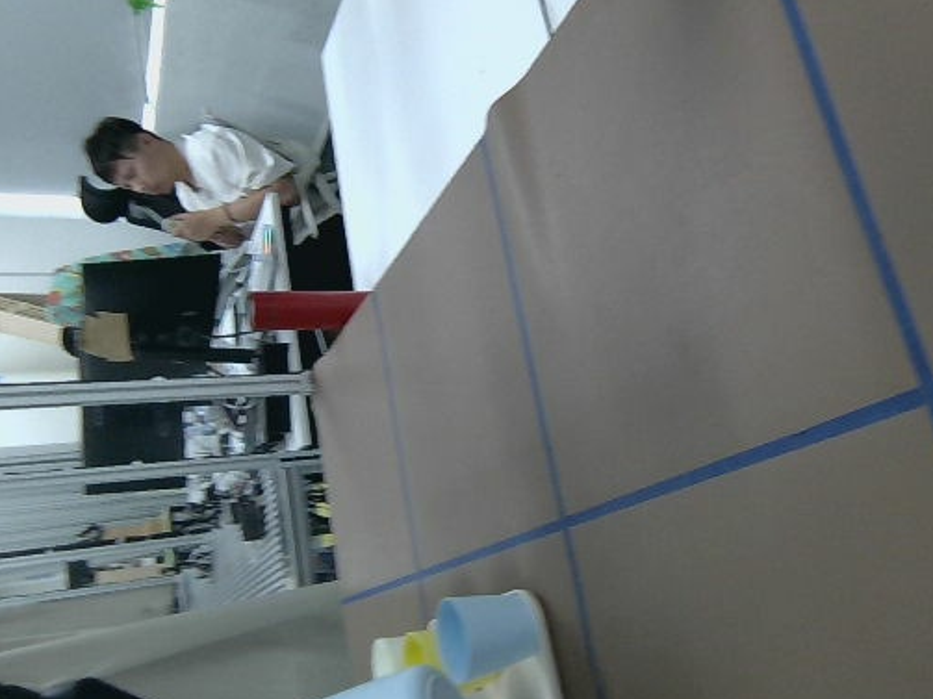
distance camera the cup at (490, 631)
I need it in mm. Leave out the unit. 761
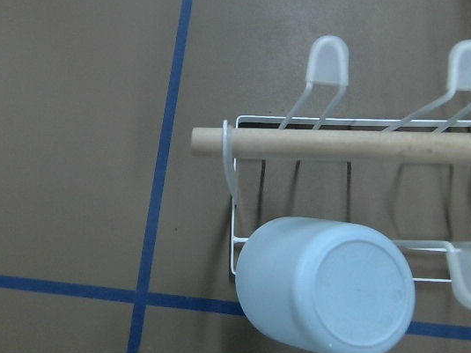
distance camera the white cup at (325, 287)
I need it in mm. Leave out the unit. 175
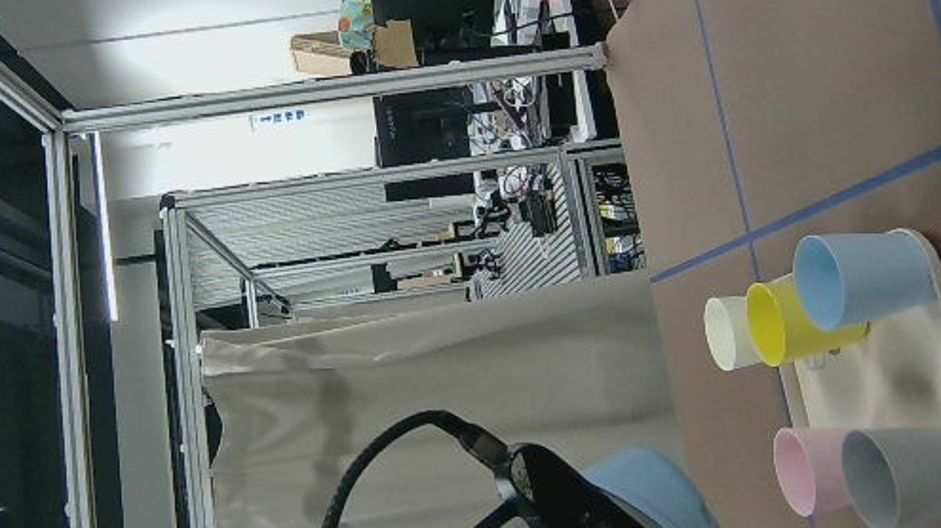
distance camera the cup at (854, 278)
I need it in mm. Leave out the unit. 656
